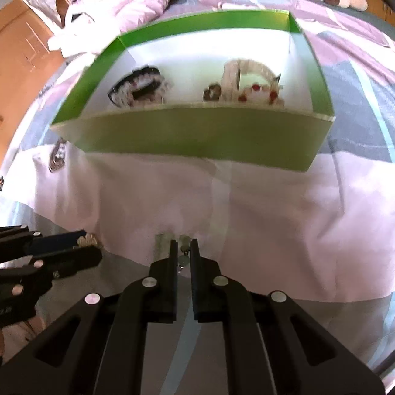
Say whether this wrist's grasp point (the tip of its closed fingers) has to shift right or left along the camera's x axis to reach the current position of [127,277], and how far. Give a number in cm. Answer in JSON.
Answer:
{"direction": "left", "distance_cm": 5.7}

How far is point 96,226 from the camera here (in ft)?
0.599

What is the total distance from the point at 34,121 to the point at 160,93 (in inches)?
19.08

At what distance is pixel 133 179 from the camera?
0.187 meters

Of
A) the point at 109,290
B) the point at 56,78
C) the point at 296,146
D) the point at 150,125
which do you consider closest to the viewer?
the point at 296,146

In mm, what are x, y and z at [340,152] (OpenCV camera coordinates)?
(138, -42, 138)

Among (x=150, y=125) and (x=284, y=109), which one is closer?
(x=284, y=109)

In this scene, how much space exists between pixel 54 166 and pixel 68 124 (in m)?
0.146

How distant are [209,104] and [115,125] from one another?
88 mm

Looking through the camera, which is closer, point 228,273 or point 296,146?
point 296,146

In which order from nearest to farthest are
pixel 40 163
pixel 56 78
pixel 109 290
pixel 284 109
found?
pixel 284 109, pixel 109 290, pixel 40 163, pixel 56 78

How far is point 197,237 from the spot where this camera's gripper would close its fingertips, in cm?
2.5

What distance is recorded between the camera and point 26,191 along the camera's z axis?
0.847 ft

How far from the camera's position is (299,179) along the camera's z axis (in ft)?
0.470

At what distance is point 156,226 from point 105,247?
6.4cm

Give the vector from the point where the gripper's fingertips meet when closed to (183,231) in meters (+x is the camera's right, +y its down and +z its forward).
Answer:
(-0.004, -0.008, 0.028)

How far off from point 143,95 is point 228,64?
0.393 feet

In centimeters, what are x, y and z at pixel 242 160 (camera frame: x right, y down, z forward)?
(3.9, -3.2, 15.7)

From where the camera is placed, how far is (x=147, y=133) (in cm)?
14.8

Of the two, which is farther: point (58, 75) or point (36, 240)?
point (58, 75)

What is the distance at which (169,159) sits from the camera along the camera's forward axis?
0.593ft

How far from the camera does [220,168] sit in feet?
0.539

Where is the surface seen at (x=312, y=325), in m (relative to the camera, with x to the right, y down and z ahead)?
(0.044, 0.047, 0.047)

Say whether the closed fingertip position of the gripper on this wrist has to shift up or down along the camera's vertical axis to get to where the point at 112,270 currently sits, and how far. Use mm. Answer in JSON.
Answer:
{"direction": "down", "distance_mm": 36}

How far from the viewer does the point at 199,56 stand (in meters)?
0.228

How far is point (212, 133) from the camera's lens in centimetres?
12.8

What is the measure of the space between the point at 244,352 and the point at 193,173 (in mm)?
147
